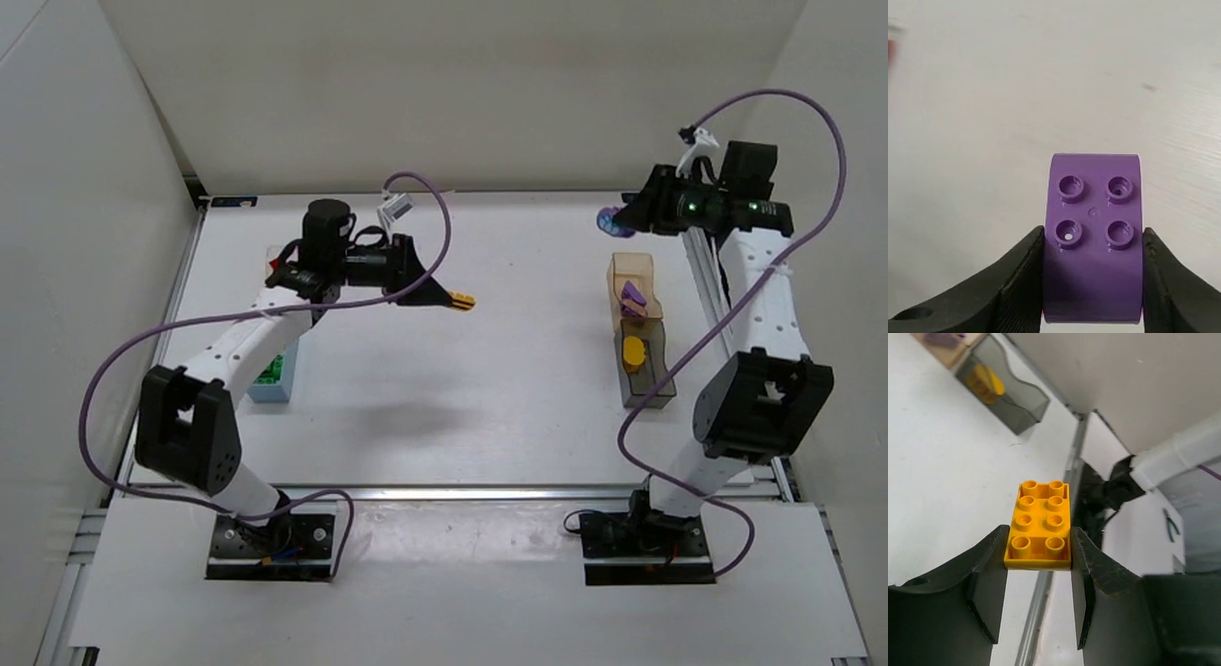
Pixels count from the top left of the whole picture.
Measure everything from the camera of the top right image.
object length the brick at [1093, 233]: 0.05 m
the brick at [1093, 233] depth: 0.13 m
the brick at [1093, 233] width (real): 0.03 m
